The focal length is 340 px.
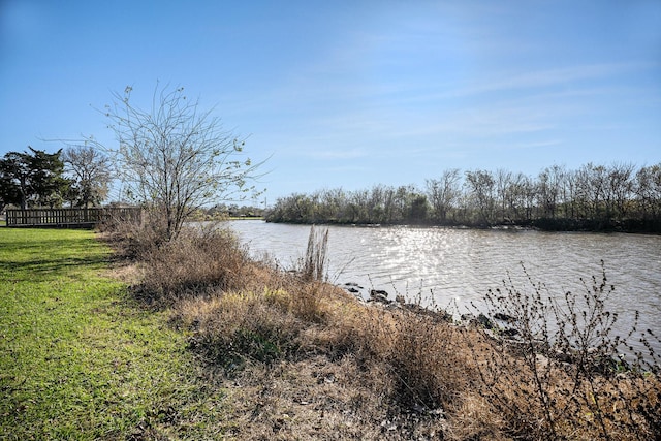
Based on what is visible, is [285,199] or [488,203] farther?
[285,199]

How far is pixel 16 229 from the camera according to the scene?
21422mm

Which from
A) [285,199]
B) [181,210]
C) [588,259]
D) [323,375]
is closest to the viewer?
[323,375]

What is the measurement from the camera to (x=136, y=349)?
4688 mm

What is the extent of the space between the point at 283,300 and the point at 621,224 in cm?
5120

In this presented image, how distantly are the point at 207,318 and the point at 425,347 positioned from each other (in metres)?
3.50

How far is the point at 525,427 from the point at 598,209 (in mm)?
56050

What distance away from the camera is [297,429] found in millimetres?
3273

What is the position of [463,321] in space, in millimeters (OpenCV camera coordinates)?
(3192, 2434, 8203)

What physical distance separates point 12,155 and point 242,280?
45.5m

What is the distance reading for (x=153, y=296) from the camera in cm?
731

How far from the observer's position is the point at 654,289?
12227mm

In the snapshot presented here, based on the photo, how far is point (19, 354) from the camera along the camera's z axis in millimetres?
4293

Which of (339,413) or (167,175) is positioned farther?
(167,175)

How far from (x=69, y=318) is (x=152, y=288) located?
198 cm

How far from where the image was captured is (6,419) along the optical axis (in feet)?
10.1

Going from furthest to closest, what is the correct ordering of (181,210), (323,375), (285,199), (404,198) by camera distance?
(285,199) → (404,198) → (181,210) → (323,375)

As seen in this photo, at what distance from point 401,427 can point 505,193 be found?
60131 mm

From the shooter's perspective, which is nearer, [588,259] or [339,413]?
[339,413]

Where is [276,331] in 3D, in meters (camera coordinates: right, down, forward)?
(-0.84, 1.71, 5.27)

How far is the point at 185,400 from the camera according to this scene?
11.9ft

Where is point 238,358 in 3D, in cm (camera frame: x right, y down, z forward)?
(-127, 190, 467)

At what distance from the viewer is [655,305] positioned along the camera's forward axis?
10.4m
